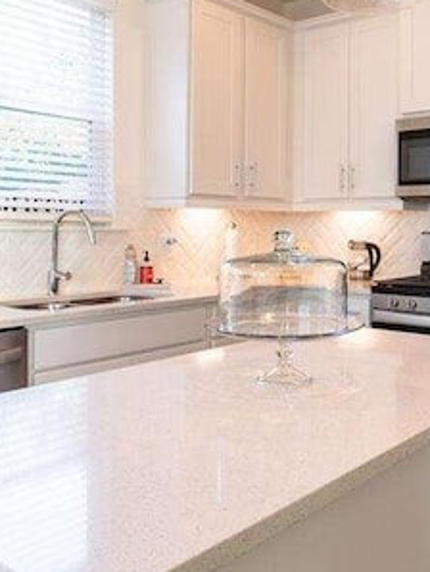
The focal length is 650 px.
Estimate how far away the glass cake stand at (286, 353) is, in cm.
144.7
